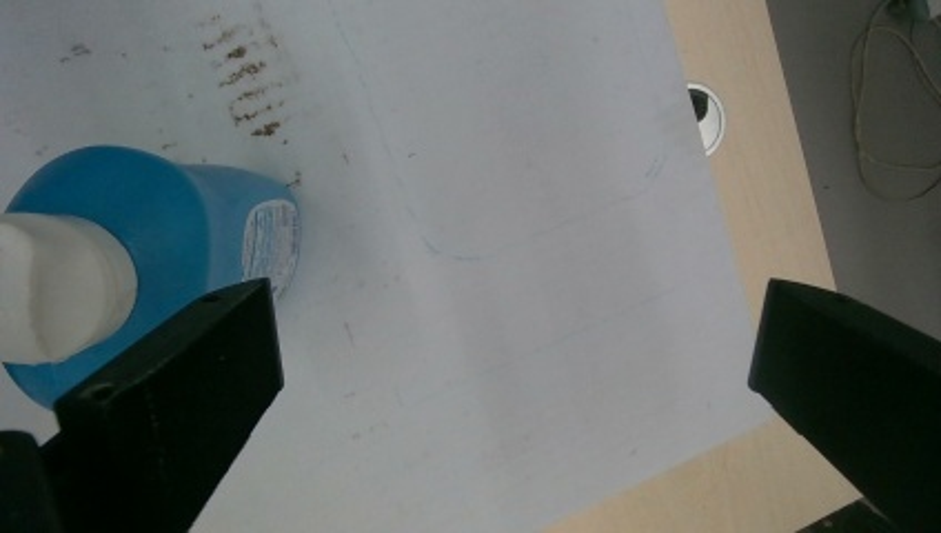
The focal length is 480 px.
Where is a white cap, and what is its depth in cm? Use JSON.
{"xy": [67, 267], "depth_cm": 10.0}
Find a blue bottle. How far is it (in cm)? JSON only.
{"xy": [200, 218], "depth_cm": 13.6}
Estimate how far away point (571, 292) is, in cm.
32.2
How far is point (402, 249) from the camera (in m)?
0.301
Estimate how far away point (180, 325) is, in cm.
7.4
